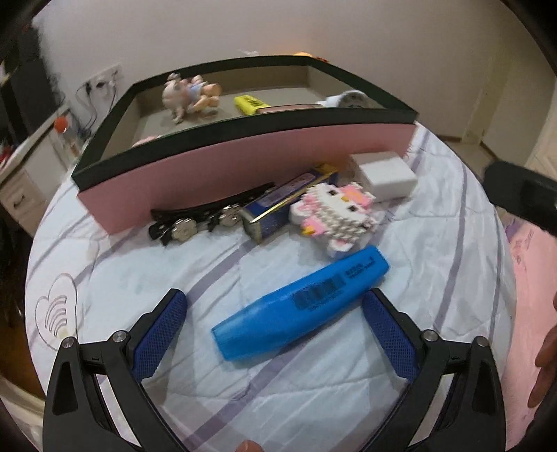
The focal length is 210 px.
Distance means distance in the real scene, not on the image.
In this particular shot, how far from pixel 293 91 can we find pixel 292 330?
12.77 inches

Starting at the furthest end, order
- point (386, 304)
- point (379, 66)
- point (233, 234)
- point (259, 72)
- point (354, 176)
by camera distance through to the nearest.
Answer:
point (379, 66), point (259, 72), point (354, 176), point (233, 234), point (386, 304)

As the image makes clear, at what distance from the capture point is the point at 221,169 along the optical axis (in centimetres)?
13.2

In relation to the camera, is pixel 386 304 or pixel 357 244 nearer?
pixel 386 304

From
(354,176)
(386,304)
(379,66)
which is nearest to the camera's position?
(386,304)

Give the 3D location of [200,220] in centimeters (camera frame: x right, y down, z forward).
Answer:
(-4.6, -0.5, 13.2)

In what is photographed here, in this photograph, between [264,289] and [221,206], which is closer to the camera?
[264,289]

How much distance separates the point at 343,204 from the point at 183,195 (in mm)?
104

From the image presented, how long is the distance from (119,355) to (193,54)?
1184mm

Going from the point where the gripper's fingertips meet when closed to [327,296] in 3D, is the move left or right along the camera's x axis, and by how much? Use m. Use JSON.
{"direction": "right", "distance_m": 0.026}

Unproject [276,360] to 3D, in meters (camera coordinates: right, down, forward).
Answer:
(0.002, 0.063, 0.090)

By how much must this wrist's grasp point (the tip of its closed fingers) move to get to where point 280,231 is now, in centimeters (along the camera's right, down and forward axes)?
(0.5, -3.3, 0.6)

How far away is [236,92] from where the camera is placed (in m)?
0.277

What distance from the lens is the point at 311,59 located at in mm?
264

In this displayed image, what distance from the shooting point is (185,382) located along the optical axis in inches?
3.11

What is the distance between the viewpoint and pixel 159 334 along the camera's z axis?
0.076 meters

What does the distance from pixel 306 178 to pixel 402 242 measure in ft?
0.268

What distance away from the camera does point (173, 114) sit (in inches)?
9.31

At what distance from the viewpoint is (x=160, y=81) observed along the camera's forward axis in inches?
8.95

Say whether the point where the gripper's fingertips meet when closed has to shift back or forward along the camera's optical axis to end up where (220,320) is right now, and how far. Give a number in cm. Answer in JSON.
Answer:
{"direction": "back", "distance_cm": 2.9}

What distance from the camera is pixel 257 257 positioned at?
0.125 metres

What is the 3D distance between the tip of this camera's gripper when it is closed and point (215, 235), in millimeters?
48

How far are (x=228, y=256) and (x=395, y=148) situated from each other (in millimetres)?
175

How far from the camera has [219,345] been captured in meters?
0.083

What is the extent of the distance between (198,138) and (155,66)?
110.5cm

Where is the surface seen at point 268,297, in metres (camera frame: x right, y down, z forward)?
(-0.002, 0.032, 0.097)

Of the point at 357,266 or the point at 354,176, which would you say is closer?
the point at 357,266
